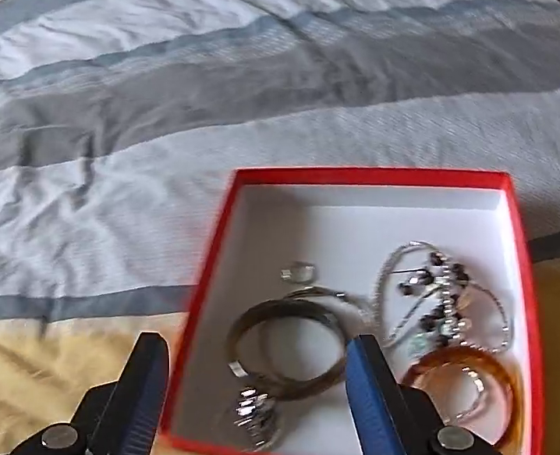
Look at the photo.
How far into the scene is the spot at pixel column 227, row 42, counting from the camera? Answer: 592 millimetres
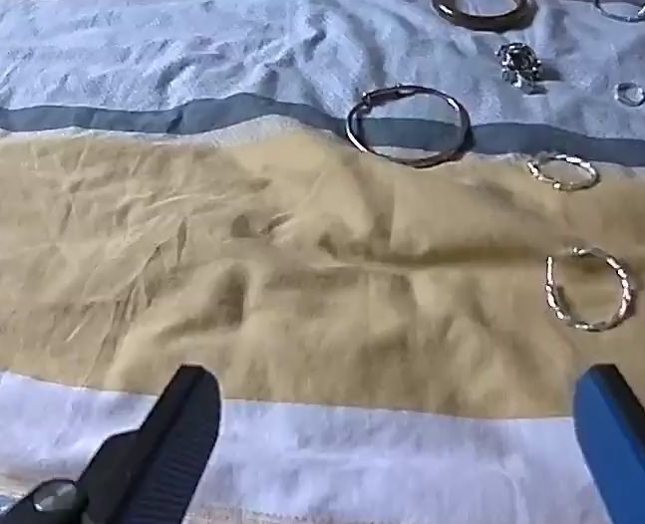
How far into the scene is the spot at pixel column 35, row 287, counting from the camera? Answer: 292 millimetres
